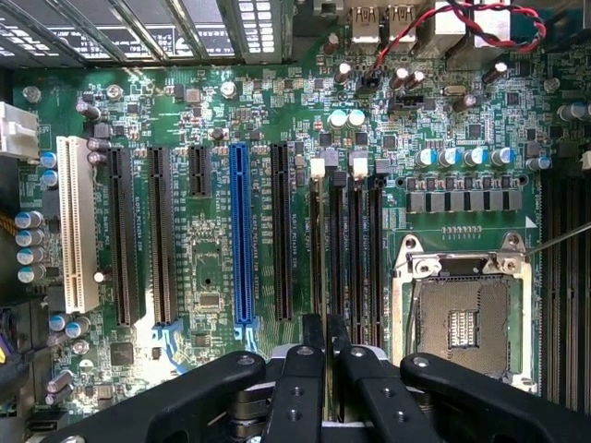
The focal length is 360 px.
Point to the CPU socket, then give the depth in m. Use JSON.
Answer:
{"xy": [462, 323], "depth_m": 0.196}

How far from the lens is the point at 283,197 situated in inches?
7.39

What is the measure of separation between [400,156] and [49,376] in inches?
8.64

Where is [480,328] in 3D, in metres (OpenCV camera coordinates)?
(0.101, 0.056, 0.197)

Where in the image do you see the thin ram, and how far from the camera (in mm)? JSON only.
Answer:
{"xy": [322, 277], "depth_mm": 185}

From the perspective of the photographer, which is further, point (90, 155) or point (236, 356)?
point (90, 155)

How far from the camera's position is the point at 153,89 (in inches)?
7.43

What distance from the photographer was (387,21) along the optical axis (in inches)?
6.97

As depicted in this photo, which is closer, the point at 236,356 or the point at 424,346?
the point at 236,356

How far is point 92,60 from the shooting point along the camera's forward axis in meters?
0.181

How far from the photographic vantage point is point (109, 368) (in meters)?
0.194

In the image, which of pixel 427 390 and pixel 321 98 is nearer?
pixel 427 390

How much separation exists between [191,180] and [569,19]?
0.204 meters

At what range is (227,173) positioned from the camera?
0.629 feet

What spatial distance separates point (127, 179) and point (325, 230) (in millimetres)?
105

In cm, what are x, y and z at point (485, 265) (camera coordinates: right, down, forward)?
(10.3, 2.1, 19.5)

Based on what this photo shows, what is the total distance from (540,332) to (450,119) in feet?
0.420

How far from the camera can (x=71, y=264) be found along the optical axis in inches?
6.94

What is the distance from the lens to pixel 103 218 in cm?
19.0
